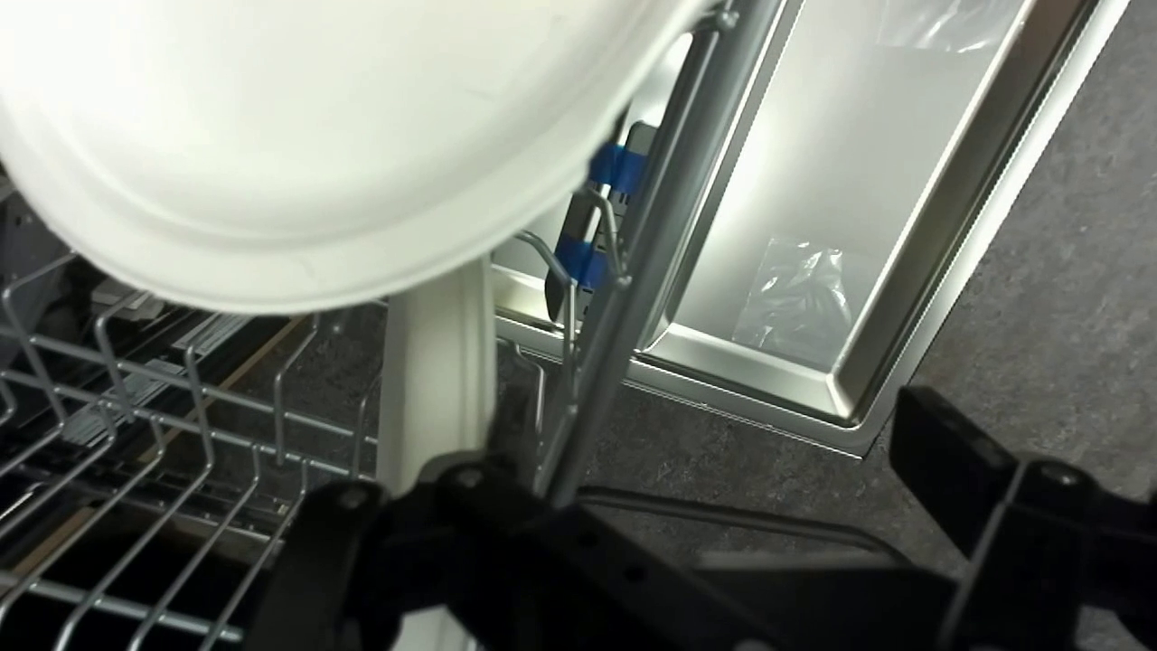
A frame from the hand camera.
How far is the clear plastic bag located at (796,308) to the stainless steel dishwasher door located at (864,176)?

5.6 inches.

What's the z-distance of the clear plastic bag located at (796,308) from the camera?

26.8 inches.

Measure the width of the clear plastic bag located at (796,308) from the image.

4.3 inches.

